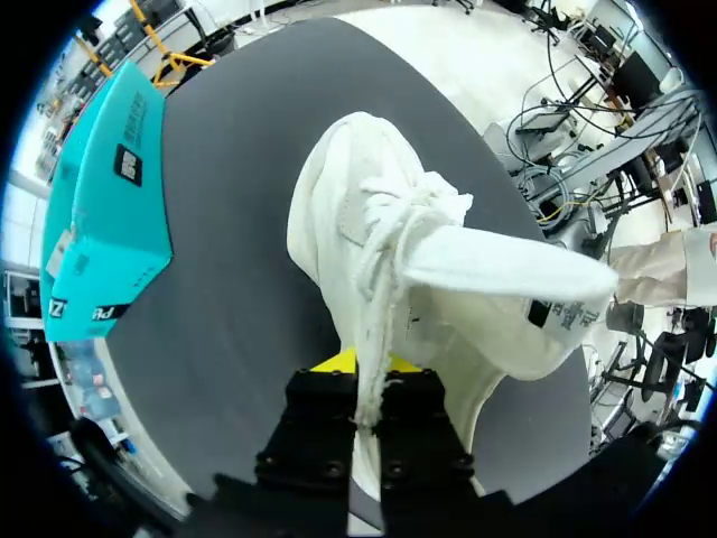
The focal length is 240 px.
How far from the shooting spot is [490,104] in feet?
3.481

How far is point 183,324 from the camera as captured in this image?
218mm

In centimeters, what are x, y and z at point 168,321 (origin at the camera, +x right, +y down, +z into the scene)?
(-25.0, 7.4, 21.8)

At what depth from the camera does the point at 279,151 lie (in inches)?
9.44

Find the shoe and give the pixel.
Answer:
[382, 224]

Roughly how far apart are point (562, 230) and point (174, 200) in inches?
47.18

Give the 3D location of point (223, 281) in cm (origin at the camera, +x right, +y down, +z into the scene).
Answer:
(-15.3, 2.0, 22.4)

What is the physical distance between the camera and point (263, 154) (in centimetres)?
24.0

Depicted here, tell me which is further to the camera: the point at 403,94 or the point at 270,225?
the point at 403,94

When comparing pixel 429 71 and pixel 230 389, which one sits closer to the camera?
pixel 230 389

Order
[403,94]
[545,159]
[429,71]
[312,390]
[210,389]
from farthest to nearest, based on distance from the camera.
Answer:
[429,71]
[545,159]
[403,94]
[210,389]
[312,390]

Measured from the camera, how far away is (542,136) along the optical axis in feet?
2.178

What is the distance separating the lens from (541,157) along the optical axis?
0.731 m

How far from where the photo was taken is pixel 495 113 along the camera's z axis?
1.050 m

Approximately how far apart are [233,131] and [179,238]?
6.18 inches

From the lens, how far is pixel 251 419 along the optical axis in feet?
0.674

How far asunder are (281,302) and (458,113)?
0.315 metres

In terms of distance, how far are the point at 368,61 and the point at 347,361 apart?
15.27 inches
